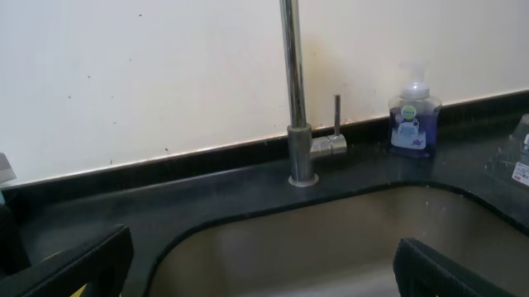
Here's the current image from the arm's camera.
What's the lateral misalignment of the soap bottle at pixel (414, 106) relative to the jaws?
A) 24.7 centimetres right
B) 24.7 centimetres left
A)
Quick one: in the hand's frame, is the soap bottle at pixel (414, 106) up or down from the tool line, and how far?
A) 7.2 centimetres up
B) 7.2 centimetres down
B)
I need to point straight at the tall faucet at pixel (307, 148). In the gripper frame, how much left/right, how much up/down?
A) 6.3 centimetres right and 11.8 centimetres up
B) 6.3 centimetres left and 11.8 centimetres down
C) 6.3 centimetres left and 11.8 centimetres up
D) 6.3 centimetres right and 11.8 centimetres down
D)
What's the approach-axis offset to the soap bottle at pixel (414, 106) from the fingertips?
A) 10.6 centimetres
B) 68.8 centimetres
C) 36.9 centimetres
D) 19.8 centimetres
C)
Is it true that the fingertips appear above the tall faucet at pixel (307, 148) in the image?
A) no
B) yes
A)
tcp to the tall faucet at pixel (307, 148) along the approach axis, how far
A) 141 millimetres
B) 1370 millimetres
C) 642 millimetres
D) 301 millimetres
D)
